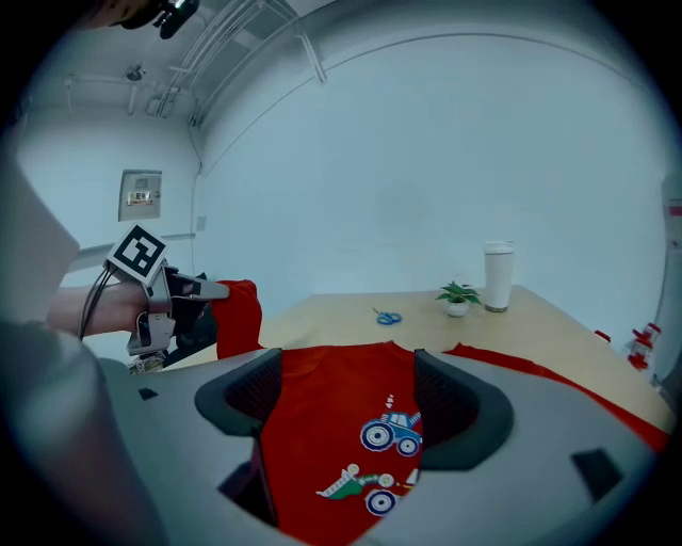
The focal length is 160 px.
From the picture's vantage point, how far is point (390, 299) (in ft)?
2.060

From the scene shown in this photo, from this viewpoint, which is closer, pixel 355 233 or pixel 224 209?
pixel 355 233

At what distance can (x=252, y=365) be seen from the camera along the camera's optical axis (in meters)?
0.062

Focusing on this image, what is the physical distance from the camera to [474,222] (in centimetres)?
50.7

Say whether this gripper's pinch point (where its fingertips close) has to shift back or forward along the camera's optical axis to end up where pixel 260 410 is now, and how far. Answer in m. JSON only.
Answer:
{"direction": "back", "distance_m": 0.047}

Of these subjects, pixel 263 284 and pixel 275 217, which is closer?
pixel 275 217

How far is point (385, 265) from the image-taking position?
0.703 metres

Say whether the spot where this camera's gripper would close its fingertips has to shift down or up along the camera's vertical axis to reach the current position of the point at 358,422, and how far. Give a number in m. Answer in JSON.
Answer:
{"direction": "down", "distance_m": 0.140}

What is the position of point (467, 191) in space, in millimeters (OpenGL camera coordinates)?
(487, 317, -495)

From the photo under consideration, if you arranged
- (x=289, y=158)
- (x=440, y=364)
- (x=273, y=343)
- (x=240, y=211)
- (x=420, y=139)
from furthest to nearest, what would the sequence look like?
(x=240, y=211)
(x=289, y=158)
(x=420, y=139)
(x=273, y=343)
(x=440, y=364)

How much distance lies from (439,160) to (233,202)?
1.423m

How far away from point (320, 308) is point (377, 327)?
0.958 feet

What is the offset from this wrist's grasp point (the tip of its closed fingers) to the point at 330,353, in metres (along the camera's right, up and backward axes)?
(-0.016, -0.115, -0.209)

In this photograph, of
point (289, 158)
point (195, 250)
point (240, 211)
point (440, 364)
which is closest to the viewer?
point (440, 364)

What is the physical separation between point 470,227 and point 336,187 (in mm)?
618

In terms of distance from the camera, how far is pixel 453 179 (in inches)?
20.02

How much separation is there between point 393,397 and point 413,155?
792 mm

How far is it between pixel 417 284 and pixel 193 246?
2.127m

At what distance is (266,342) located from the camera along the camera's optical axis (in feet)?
1.367

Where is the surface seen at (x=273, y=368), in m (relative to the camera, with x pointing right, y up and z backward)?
(-0.037, -0.051, -0.075)

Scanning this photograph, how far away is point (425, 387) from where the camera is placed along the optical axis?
0.064 meters

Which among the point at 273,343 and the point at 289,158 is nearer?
the point at 273,343

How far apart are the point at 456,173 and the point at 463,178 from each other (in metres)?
0.033

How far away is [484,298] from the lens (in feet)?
1.445

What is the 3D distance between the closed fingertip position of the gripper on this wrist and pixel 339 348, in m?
0.250

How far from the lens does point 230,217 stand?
116.9 centimetres

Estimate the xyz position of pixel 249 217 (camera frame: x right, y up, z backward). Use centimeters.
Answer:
(-67.2, 40.9, -105.1)
